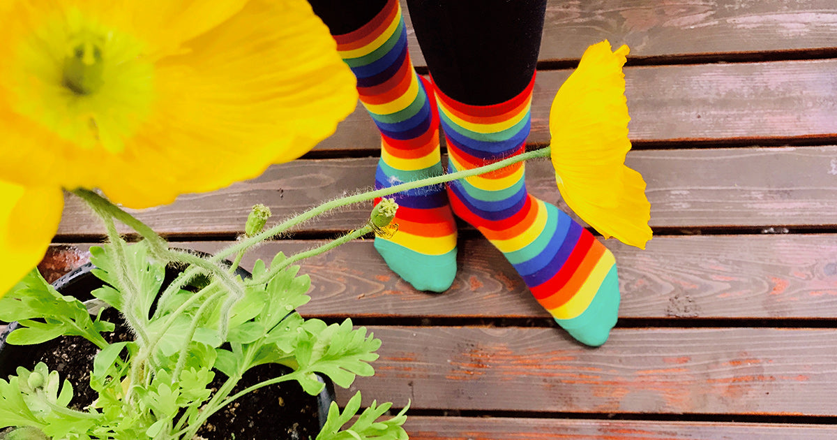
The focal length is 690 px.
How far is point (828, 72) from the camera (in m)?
0.784
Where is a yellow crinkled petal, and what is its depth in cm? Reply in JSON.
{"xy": [599, 148], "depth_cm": 36.1}
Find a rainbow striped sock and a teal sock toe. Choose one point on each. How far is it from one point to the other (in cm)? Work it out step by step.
Rainbow striped sock: pixel (527, 218), depth: about 69.2 cm
Teal sock toe: pixel (419, 265), depth: about 73.9 cm
Offset across the image: about 11.9 cm
Depth offset = 73.9 - 69.2 = 4.7 cm
Total distance = sqrt(offset across the image^2 + depth offset^2) = sqrt(11.9^2 + 4.7^2) = 12.8 cm
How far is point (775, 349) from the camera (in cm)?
71.7
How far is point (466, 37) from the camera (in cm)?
45.2
